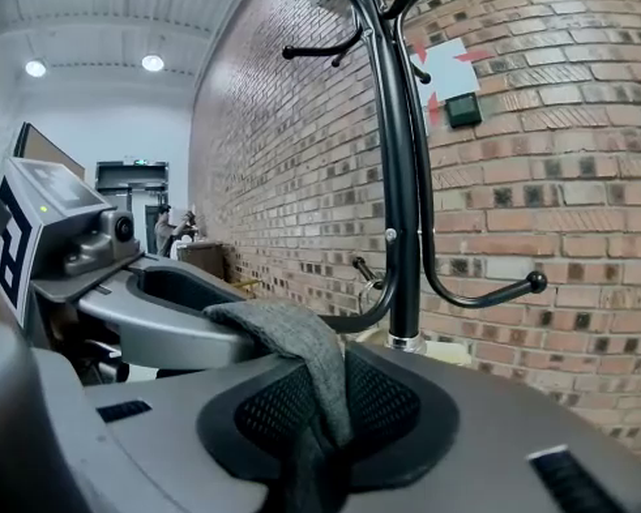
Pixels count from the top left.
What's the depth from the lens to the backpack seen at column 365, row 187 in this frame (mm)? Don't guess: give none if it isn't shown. none
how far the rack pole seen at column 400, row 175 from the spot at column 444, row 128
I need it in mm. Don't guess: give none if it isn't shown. 456 millimetres
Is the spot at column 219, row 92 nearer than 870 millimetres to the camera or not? no
